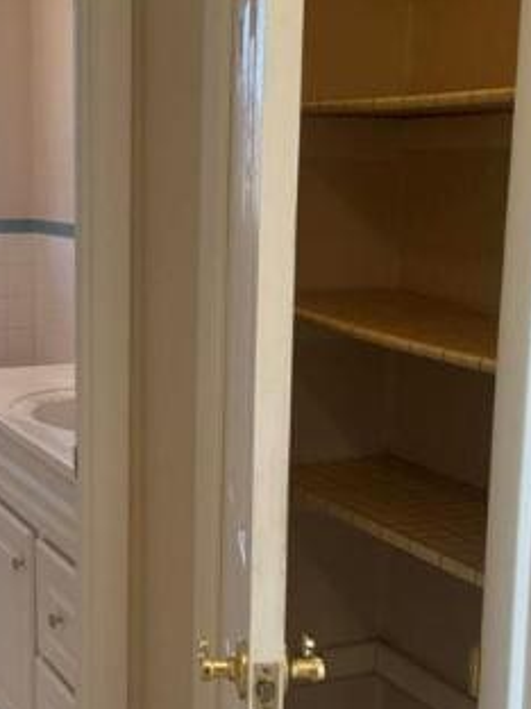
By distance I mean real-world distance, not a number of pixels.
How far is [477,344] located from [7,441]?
1.39 m

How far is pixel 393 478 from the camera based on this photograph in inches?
82.7

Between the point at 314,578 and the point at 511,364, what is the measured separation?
1127 millimetres

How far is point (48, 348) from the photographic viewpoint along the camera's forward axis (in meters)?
4.35

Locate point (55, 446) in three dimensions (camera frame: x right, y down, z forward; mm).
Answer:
(-443, 194, 2464)

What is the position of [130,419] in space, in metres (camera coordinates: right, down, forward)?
(-0.24, 0.11, 2.07)

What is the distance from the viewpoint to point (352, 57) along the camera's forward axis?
2.13 m

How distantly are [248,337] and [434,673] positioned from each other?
1246 millimetres

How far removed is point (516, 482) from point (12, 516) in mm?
1757

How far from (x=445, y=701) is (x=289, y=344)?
4.23ft

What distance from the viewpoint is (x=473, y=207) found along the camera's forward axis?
2045 mm

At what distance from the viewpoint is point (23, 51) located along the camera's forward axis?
4.30 meters

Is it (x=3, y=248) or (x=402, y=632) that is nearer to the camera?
(x=402, y=632)

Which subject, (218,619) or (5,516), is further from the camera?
(5,516)

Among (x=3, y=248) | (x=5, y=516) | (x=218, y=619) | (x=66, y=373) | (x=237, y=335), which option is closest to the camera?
(x=237, y=335)

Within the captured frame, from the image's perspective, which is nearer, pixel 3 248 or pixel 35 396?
pixel 35 396

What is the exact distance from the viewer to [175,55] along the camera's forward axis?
1.89 m

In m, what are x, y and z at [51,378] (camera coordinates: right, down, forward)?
(-0.60, 0.07, 3.29)

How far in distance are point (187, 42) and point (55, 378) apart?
5.27ft

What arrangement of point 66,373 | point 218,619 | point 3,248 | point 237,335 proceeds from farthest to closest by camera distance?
point 3,248 → point 66,373 → point 218,619 → point 237,335

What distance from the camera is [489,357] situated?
1547 millimetres

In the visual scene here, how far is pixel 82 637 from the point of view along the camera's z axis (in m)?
2.11

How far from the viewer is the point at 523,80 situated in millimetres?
1183
